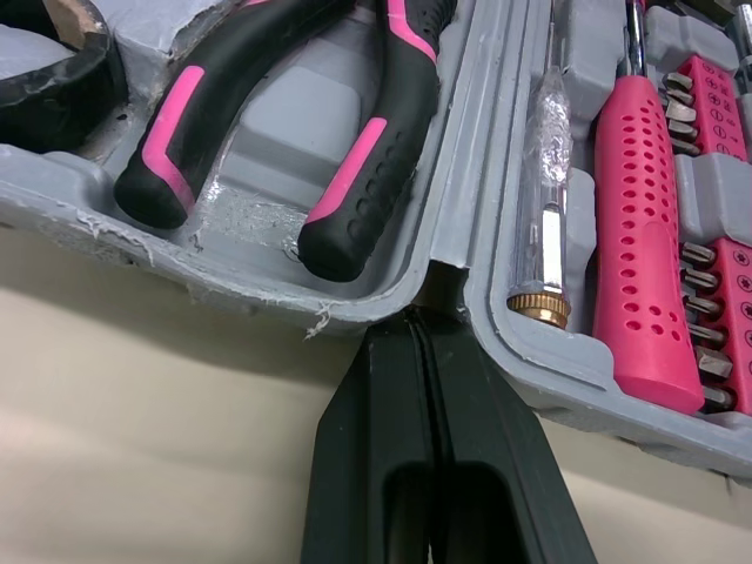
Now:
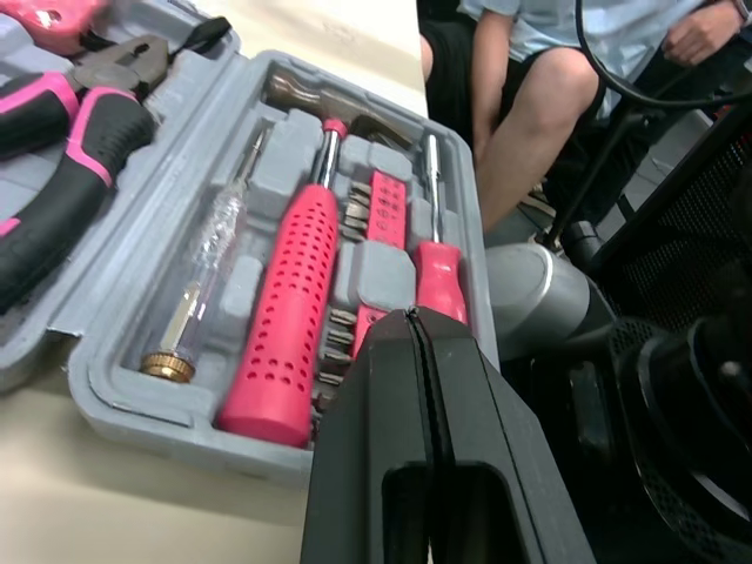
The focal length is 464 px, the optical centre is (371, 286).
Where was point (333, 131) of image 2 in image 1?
[635, 1]
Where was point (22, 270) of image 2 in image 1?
[390, 184]
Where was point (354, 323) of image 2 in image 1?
[712, 261]
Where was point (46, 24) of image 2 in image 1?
out of view
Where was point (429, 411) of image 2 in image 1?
on the gripper
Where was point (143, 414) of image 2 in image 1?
[558, 372]
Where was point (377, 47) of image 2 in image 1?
out of view
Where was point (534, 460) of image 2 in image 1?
on the gripper
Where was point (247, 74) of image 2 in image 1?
out of view
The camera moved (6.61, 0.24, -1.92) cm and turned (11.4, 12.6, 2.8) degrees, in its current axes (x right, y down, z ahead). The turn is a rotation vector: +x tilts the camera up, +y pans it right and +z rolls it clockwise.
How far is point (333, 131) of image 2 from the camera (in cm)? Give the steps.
Same point in image 1: (635, 1)
Lens distortion: too large to triangulate
Estimated depth: about 20.6 cm
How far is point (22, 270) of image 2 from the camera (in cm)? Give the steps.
Same point in image 1: (390, 184)
Lens distortion: small
Without the rotation = (390, 184) rotated by (-11.4, -12.6, -2.8) degrees = (285, 279)
Disparity in x = 285 - 22 = 263 px
Pixels from centre = 285 - 371 = -86 px
Depth = (focal length * move right - pixels from centre * move ahead) / disparity = (464 * 6.61 - (-86) * (-1.92)) / 263 = (3067.04 - 165.12) / 263 = 2901.92 / 263 = 11.0 cm
